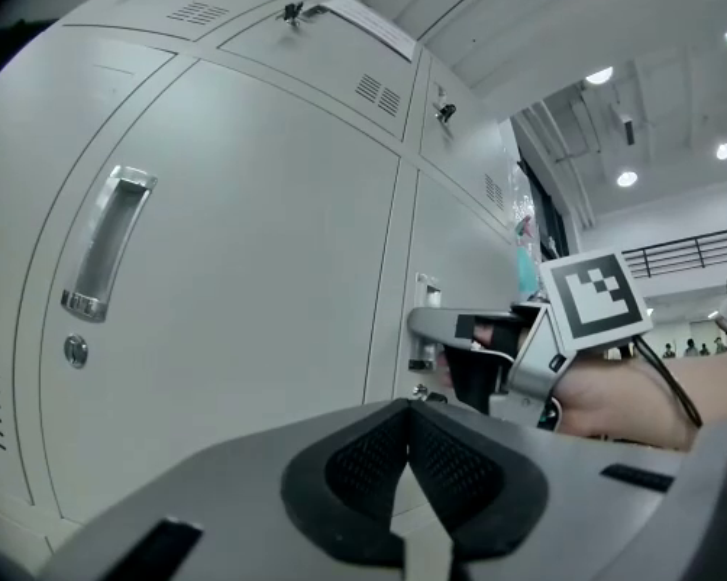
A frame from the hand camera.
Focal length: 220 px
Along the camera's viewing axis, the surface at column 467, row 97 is 0.419 m out.
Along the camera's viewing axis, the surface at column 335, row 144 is 0.206 m out.
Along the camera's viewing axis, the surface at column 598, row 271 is 0.093 m out.
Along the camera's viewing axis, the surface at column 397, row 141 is 0.252 m out.
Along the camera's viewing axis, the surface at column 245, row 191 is 0.160 m out.
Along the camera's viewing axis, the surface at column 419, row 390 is 0.211 m out.
